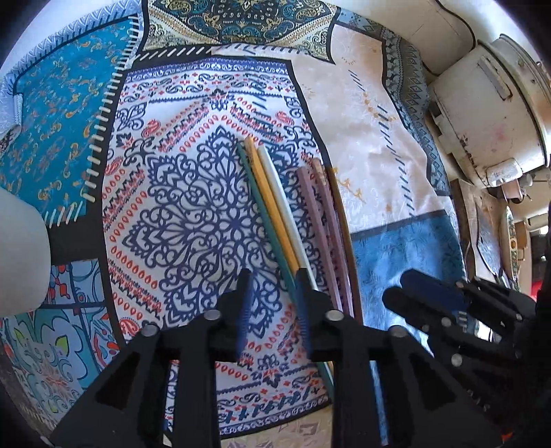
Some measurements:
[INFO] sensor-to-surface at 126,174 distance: 11.6 centimeters.
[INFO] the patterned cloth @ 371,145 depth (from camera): 19.3 centimeters.
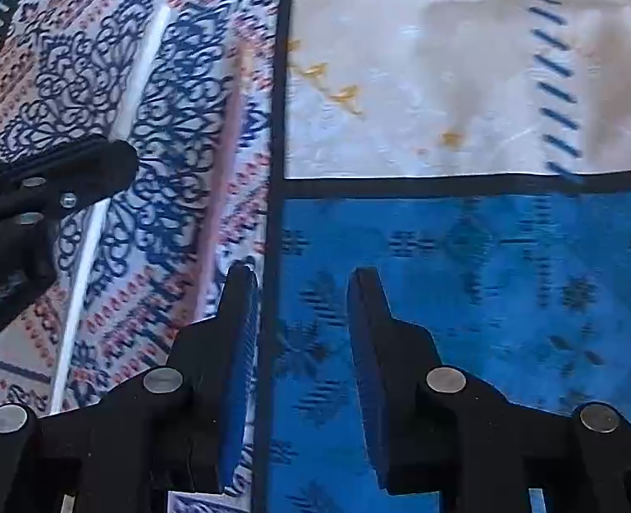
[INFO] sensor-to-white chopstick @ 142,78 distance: 20.2 centimeters.
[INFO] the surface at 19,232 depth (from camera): 10.9 centimeters.
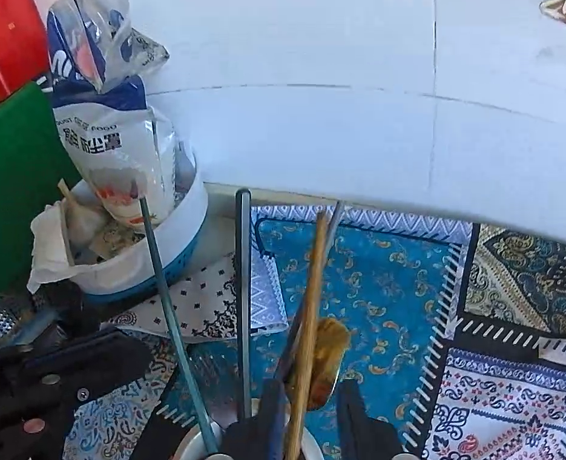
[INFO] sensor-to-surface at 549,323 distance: 28.1 centimeters.
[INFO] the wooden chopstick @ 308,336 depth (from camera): 15.3 centimeters.
